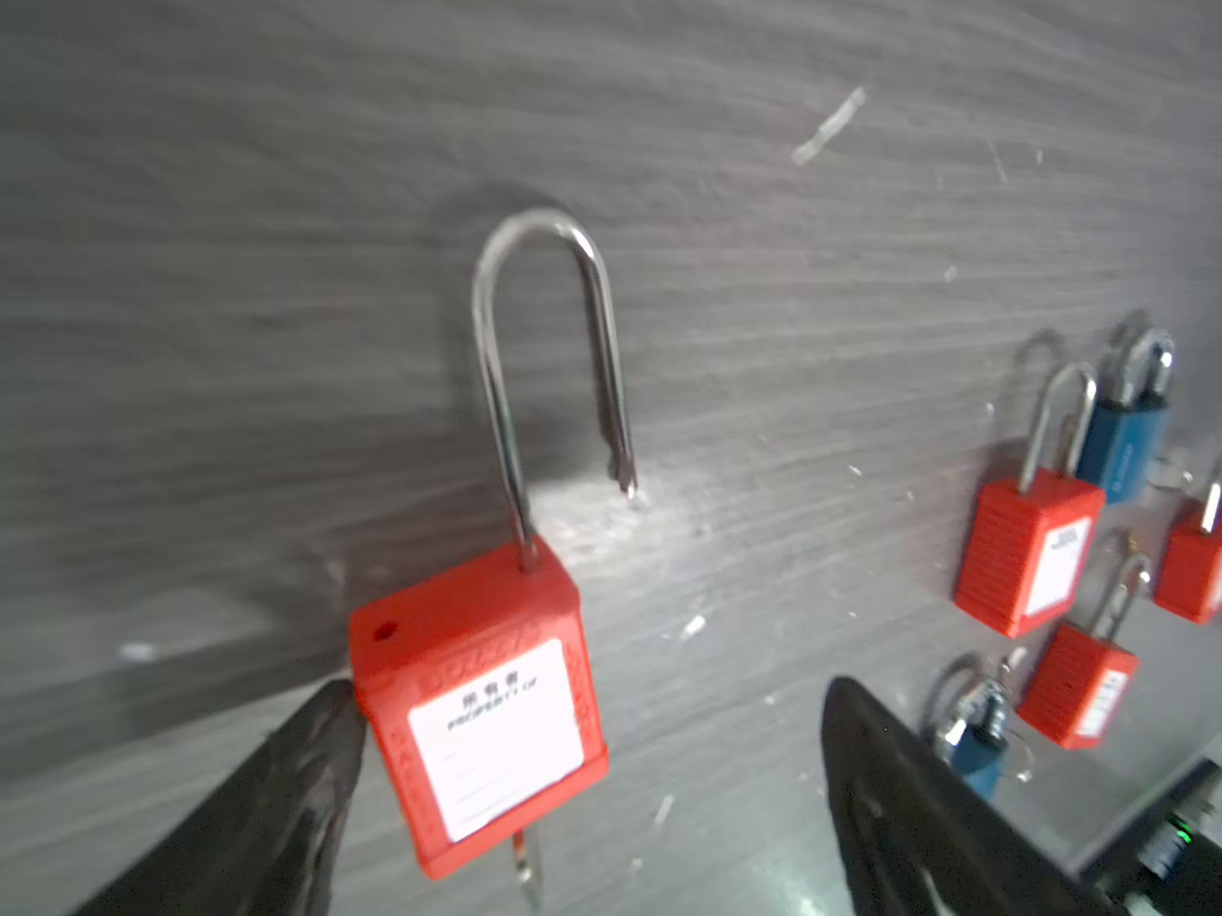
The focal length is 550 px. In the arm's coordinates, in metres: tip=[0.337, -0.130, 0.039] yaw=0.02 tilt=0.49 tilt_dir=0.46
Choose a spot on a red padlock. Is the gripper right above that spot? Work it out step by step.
Red padlock: at (483, 699)
Where the gripper would land: (565, 693)
Gap right in the image ~ -0.014 m
Gap up in the image ~ 0.004 m
Image right, in the arm's axes = (cos(yaw), sin(yaw)) = (cos(0.02), sin(0.02)) = (1.000, 0.020)
Image up, in the arm's axes = (-sin(yaw), cos(yaw)) = (-0.020, 1.000)
Move = gap right * image right + gap up * image up = -0.014 * (1.000, 0.020) + 0.004 * (-0.020, 1.000) = (-0.014, 0.004) m
Target = tip + move = (0.337, -0.130) + (-0.014, 0.004) = (0.323, -0.126) m
Distance to move = sqrt((-0.014)**2 + 0.004**2) = 0.015 m
Lined up (within 0.02 m)? 0.015 < 0.02, so yes
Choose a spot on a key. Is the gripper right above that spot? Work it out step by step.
Key: at (525, 864)
Where the gripper would land: (565, 693)
Gap right in the image ~ -0.001 m
Gap up in the image ~ -0.063 m
Image right, in the arm's axes = (cos(yaw), sin(yaw)) = (cos(0.02), sin(0.02)) = (1.000, 0.020)
Image up, in the arm's axes = (-sin(yaw), cos(yaw)) = (-0.020, 1.000)
Move = gap right * image right + gap up * image up = -0.001 * (1.000, 0.020) + (-0.063) * (-0.020, 1.000) = (0.000, -0.063) m
Target = tip + move = (0.337, -0.130) + (0.000, -0.063) = (0.337, -0.193) m
Distance to move = sqrt(0.000**2 + (-0.063)**2) = 0.063 m
Lined up (within 0.02 m)? 0.063 >= 0.02, so no
